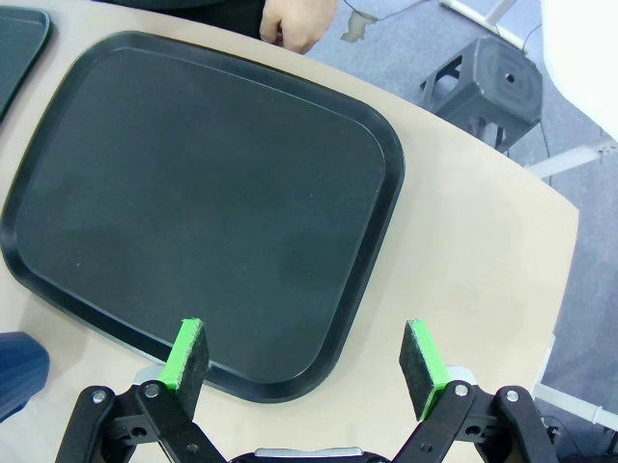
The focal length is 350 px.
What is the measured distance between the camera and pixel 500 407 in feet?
0.288

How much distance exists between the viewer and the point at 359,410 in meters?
0.285

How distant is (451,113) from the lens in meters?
0.990

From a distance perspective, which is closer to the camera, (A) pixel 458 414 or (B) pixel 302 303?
(A) pixel 458 414

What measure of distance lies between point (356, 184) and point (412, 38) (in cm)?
134.9

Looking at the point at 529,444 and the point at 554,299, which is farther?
the point at 554,299

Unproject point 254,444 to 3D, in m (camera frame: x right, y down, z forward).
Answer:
(-0.049, 0.183, 0.272)

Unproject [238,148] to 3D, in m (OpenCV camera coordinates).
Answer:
(-0.061, -0.078, 0.286)

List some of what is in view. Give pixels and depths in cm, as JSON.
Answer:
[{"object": "black plastic tray", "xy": [194, 192], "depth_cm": 28.0}]

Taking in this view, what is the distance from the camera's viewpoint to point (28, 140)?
0.877ft

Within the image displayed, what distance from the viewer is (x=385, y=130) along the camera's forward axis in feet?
0.963

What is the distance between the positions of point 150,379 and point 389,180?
249 mm

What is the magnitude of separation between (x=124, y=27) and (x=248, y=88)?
0.559ft

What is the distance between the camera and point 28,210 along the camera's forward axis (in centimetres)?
26.0

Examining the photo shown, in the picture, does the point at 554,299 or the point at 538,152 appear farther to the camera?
the point at 538,152

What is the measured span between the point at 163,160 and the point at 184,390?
0.754 ft

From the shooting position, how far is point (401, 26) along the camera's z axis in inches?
50.52

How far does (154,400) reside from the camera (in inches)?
3.44
